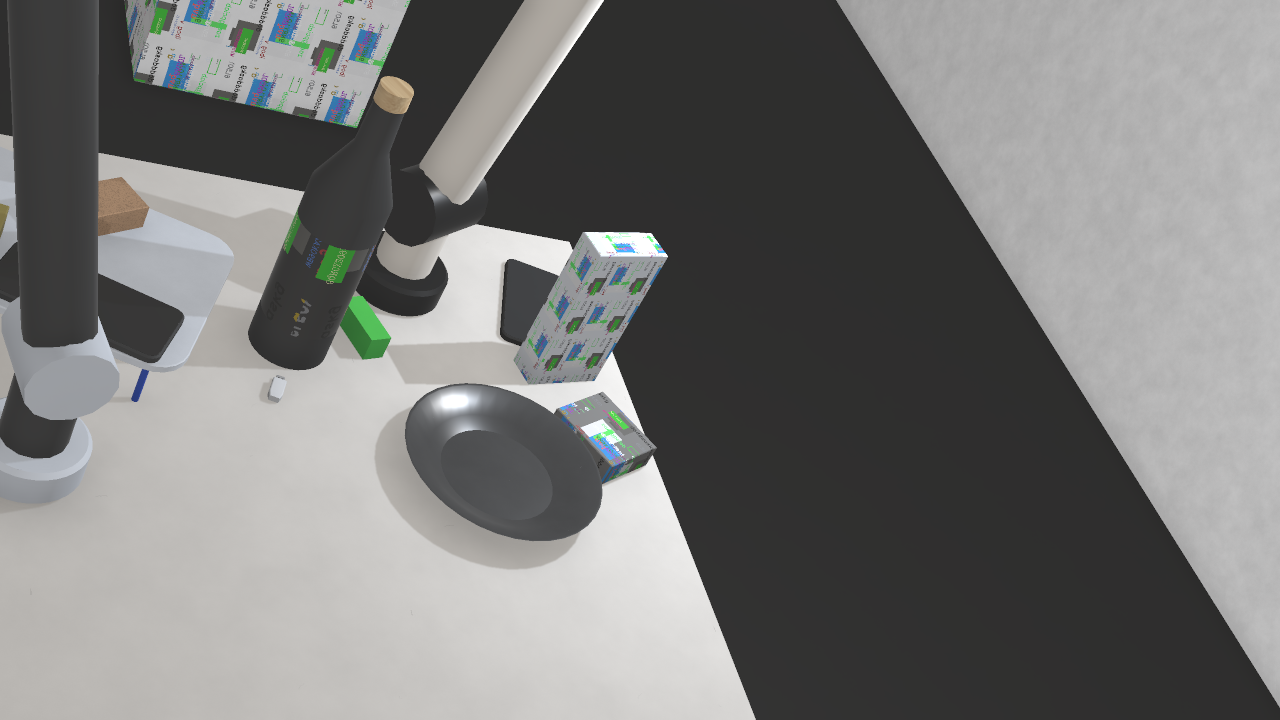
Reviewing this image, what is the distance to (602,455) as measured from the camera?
5.110 ft

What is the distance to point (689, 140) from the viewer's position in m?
4.15

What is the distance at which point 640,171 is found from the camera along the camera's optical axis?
3.91 meters

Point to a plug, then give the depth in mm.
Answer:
(277,388), 1451 mm

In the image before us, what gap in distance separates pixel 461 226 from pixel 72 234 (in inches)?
21.50

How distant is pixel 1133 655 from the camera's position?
3339mm

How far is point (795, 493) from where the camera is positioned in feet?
10.58

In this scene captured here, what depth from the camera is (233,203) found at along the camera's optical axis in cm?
163.5

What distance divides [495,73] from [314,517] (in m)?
0.43

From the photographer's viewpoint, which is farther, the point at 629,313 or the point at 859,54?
the point at 859,54

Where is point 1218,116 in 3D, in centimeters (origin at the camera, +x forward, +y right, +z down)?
(384.3, 139.2, -58.6)

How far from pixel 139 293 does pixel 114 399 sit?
0.305 ft

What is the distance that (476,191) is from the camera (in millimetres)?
1586

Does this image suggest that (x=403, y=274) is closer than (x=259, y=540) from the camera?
No

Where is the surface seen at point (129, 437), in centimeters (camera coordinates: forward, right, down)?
(134.0, -42.8, 6.5)

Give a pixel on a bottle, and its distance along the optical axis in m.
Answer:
[331, 240], 1.399 m

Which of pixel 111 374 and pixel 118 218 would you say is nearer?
pixel 111 374

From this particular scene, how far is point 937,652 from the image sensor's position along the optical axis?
10.023 ft

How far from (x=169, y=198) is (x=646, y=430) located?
1664mm
